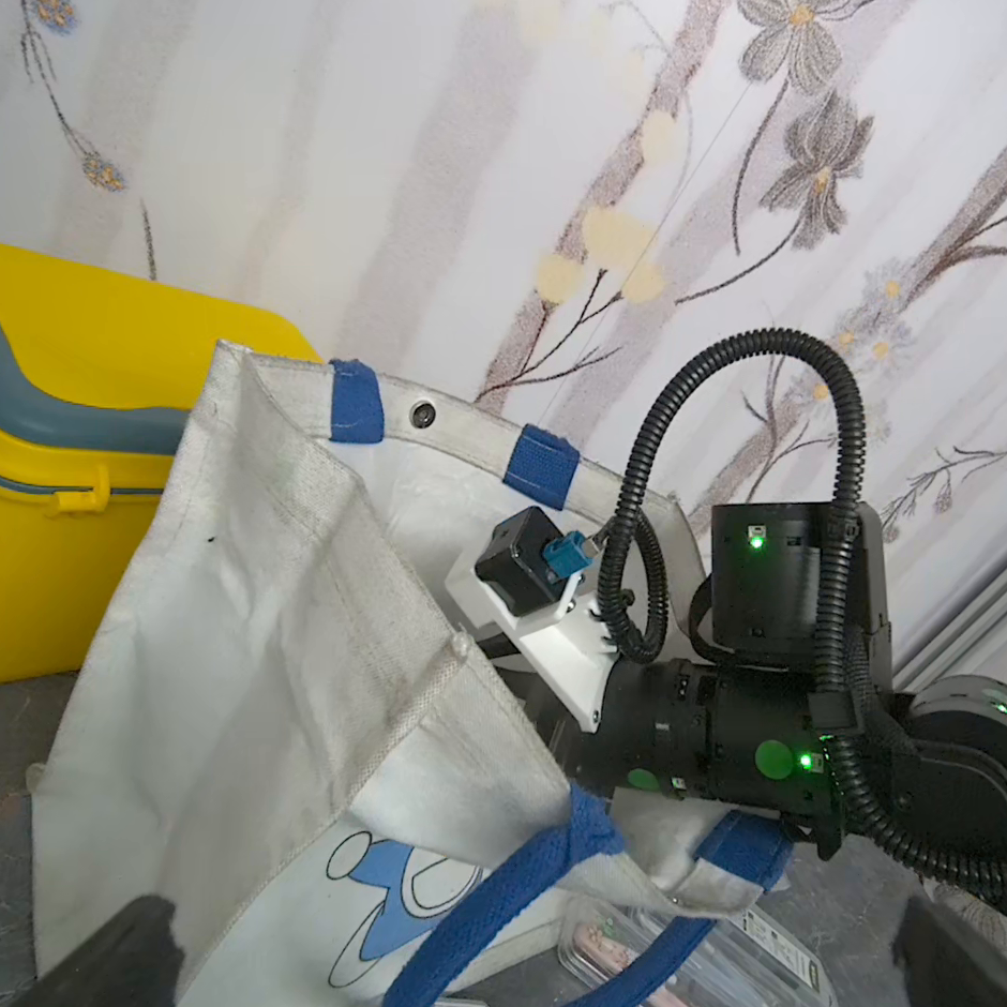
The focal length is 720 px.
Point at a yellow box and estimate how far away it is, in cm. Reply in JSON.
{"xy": [15, 462], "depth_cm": 28.2}
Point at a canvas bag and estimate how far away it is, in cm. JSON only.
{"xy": [301, 761], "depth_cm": 22.0}
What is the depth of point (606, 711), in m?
0.28
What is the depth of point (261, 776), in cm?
23.4
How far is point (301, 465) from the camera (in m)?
0.24
